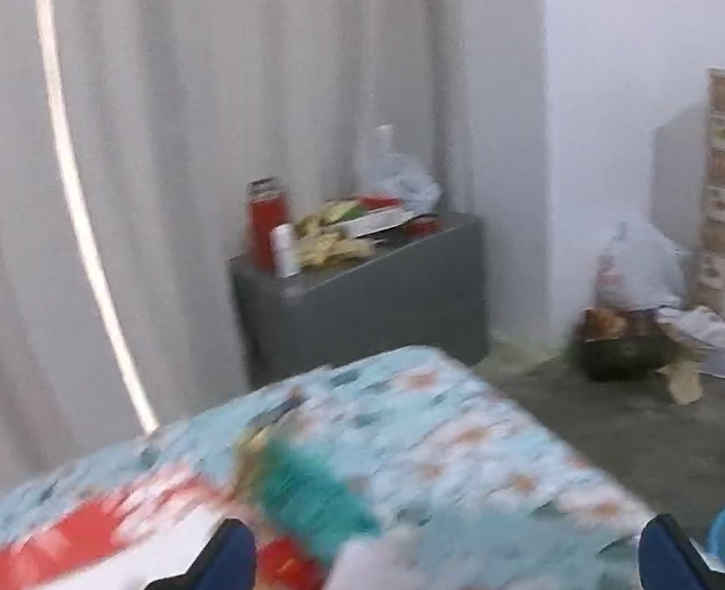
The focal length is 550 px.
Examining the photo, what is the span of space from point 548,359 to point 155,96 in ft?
3.90

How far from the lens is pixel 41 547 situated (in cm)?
20.4

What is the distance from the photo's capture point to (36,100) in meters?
0.88

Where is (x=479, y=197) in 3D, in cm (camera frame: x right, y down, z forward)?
(31.9, -27.9, 150.1)

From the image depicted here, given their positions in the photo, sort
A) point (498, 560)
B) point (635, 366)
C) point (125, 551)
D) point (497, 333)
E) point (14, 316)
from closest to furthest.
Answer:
point (125, 551)
point (498, 560)
point (14, 316)
point (635, 366)
point (497, 333)

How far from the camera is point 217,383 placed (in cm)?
128.0

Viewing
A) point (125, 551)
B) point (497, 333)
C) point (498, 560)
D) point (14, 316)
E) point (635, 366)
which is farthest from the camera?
point (497, 333)

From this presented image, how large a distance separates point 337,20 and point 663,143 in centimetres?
105.8

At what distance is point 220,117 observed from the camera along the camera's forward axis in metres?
1.21

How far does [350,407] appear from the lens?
0.52 m

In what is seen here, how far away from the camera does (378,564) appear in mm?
259

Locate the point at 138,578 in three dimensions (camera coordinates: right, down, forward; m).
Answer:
(-0.105, 0.119, 0.205)

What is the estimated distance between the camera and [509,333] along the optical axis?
5.105ft

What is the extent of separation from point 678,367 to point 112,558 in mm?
1369

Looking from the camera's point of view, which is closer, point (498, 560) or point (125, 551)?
point (125, 551)

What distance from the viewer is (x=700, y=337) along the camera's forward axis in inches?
48.13

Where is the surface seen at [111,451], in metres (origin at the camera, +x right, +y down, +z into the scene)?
(-0.264, 0.148, 0.505)

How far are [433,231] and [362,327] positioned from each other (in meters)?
0.29

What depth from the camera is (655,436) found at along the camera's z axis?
1.07 metres

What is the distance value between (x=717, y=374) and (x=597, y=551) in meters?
1.18

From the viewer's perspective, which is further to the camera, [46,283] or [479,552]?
[46,283]

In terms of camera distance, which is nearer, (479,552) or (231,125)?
(479,552)

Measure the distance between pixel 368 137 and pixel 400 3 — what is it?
414mm
